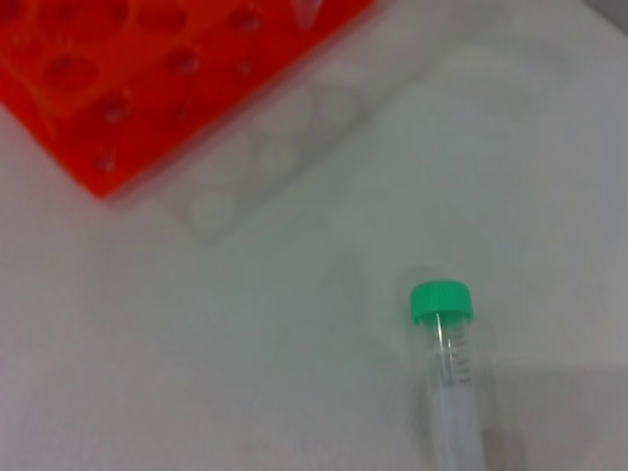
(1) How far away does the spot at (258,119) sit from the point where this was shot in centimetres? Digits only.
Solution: 29.7
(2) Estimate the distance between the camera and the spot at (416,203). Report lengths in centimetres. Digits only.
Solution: 28.3
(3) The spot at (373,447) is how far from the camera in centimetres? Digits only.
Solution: 22.8
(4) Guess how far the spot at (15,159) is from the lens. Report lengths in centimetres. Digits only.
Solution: 27.2
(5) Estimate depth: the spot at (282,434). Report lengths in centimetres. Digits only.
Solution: 22.8
